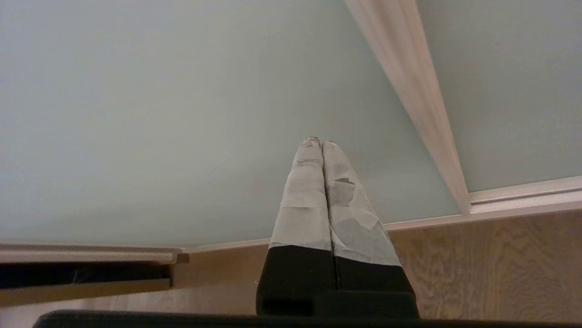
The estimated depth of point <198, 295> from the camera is 1039 mm.
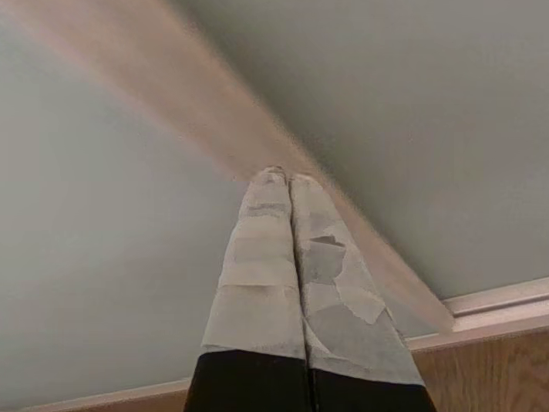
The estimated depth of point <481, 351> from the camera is 748 mm.
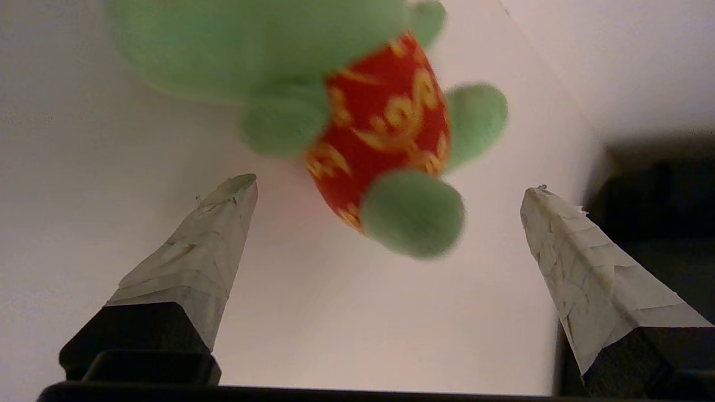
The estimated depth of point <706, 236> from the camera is 358 mm.
